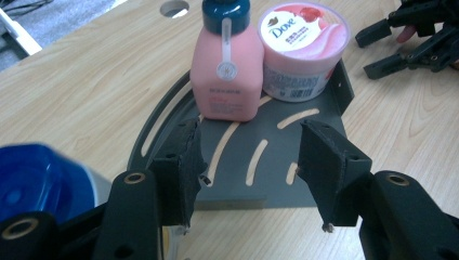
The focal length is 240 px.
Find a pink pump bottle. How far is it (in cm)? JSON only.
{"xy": [227, 69], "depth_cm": 20.1}
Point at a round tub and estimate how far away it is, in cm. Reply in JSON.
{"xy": [303, 49], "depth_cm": 23.4}
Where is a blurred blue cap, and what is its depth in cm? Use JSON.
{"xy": [38, 183], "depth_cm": 7.5}
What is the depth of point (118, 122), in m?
0.284
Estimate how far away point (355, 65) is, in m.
0.316
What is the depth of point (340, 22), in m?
0.253
